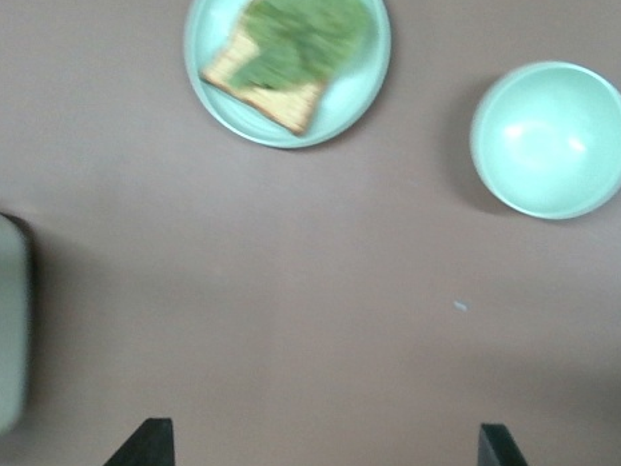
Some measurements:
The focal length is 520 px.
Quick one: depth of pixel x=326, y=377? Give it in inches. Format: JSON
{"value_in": 21.2}

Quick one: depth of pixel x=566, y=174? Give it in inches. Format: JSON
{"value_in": 18.6}

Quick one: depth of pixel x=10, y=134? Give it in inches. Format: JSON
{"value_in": 23.7}

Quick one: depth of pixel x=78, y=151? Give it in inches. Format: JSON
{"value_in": 23.1}

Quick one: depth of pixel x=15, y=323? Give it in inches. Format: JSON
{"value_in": 22.5}

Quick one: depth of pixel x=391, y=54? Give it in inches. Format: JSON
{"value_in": 20.4}

